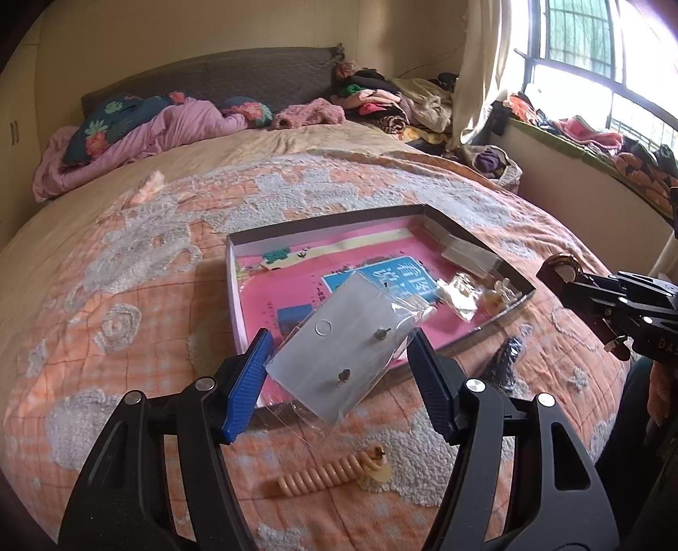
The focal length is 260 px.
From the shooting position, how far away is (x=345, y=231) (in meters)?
0.361

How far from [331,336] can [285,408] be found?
0.249 feet

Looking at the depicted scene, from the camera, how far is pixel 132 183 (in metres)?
0.665

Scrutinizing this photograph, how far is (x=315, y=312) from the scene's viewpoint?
0.118 m

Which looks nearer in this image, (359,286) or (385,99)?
(359,286)

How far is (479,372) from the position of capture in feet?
0.676

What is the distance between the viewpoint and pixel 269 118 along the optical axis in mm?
1267

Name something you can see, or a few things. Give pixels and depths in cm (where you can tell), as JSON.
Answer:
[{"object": "white card", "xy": [343, 356], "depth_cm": 10.7}, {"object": "tan curly hair tie", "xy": [326, 477]}, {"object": "box", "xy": [231, 288], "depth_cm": 23.7}]

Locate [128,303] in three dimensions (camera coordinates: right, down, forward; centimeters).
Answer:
(-25.0, 4.0, 23.6)

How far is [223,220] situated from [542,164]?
1.858 metres

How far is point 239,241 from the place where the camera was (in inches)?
12.23

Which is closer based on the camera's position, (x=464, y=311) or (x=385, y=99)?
(x=464, y=311)

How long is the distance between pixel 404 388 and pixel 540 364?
164 mm

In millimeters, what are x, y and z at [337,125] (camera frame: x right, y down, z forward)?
(-4, -771, 1244)

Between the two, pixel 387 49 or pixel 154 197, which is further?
pixel 387 49

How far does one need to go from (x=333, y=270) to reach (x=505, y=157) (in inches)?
64.67

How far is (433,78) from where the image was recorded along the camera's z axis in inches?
65.03

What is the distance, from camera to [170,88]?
4.046ft
